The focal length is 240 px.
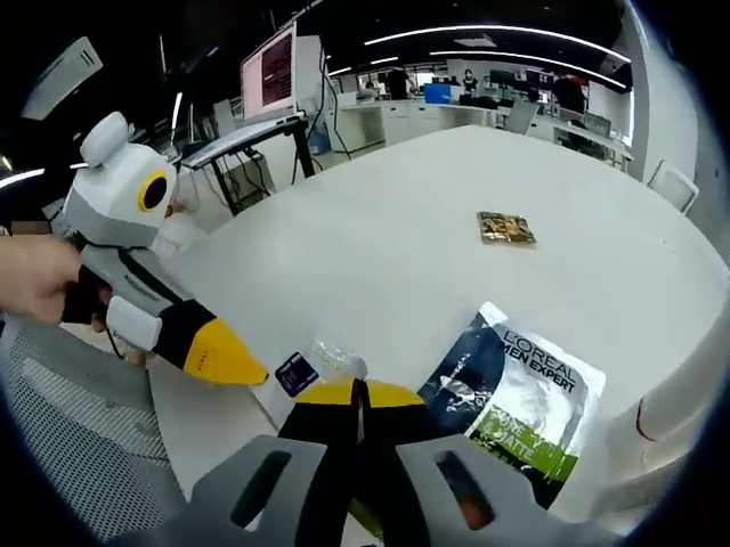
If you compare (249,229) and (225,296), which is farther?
(249,229)

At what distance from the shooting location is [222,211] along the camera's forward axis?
1.415 meters

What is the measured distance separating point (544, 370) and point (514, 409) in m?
0.035

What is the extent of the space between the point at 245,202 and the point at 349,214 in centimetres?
232.4

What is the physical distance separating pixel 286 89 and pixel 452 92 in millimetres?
2529

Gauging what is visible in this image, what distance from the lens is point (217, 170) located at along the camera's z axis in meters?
1.137

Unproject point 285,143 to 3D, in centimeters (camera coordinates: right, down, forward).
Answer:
(-63.9, -111.0, 174.7)

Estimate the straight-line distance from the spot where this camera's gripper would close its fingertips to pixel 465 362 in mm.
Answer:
52

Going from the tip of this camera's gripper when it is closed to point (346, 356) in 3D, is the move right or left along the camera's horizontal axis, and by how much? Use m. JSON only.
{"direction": "left", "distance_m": 0.022}

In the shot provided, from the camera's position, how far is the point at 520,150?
485mm

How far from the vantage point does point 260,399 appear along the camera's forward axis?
5.34 inches

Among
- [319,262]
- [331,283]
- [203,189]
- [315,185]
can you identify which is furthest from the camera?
[203,189]

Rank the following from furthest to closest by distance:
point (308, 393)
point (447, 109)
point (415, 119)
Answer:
point (415, 119), point (447, 109), point (308, 393)

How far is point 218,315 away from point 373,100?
4.104 meters

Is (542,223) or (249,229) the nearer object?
(542,223)

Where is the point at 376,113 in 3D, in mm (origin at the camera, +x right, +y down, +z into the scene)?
(227, -2395, 3002)

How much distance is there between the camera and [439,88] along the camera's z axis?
1919 millimetres

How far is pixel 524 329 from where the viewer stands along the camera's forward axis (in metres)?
0.141

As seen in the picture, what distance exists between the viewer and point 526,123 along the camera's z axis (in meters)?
1.207

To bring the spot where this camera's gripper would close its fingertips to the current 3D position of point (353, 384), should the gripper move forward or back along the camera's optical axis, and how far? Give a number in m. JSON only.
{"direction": "back", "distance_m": 0.027}

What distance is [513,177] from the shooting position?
13.55 inches

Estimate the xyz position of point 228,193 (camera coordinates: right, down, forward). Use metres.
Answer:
(-0.861, -0.529, 1.332)

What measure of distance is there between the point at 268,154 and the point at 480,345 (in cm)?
198.8

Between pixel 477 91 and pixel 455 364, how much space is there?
227.05 inches

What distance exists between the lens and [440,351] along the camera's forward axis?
0.477 ft

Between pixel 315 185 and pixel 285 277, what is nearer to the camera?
pixel 285 277

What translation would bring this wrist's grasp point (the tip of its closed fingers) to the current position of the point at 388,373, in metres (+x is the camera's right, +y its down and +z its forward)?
(0.005, 0.006, 0.013)
